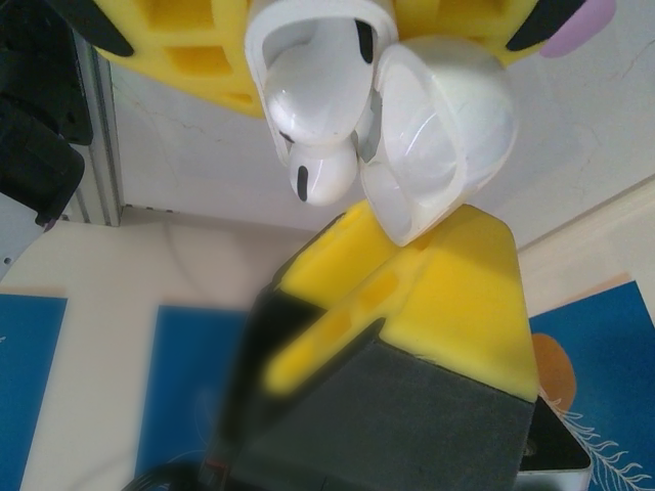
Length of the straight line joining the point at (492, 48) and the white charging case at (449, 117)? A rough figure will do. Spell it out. two centimetres
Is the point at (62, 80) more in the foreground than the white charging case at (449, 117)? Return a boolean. false
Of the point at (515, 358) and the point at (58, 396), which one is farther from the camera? the point at (58, 396)
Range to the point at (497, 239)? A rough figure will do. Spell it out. nine centimetres
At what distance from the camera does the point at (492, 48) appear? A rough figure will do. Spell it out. six centimetres
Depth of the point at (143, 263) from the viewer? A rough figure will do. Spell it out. sixty-four centimetres
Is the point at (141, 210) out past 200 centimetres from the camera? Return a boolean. false
